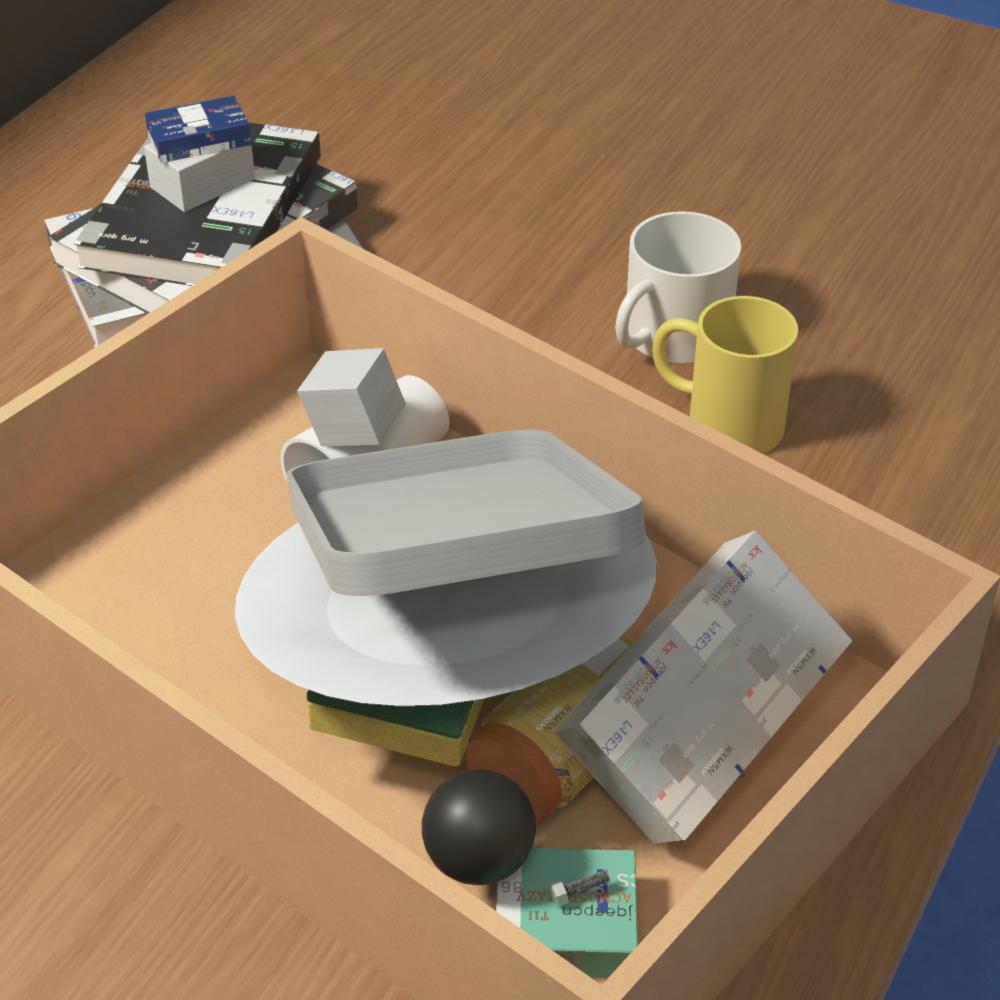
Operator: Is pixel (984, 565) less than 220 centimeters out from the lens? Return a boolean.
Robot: true
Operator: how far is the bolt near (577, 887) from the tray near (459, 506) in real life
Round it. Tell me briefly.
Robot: 25 centimeters
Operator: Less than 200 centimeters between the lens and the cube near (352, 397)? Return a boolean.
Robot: true
